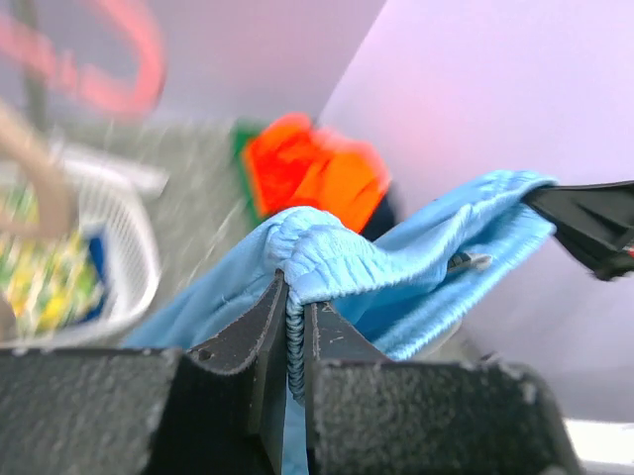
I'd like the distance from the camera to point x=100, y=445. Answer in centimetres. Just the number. 3
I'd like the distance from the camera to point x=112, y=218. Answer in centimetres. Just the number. 56
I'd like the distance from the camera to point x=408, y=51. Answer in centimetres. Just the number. 81
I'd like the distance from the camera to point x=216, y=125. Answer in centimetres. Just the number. 84
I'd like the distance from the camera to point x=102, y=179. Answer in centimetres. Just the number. 53
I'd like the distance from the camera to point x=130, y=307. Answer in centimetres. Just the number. 52
